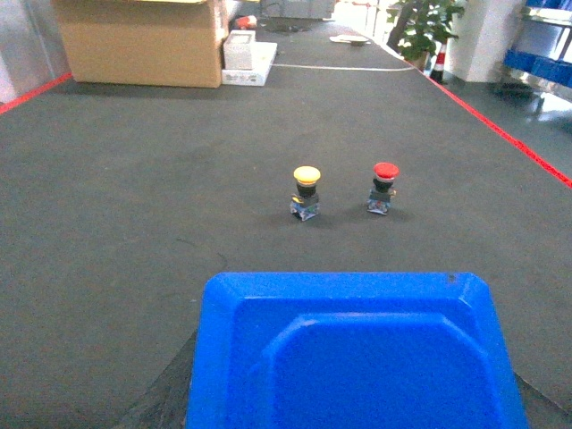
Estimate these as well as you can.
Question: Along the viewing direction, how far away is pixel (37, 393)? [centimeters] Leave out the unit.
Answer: 33.4

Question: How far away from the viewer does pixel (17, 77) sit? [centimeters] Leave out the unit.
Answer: 100.9

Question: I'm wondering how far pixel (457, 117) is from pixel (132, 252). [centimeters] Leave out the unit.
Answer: 92.6

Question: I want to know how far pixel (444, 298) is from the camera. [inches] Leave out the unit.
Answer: 2.6

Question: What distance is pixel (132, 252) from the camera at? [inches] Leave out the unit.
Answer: 19.4

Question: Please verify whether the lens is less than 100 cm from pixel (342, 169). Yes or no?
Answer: yes

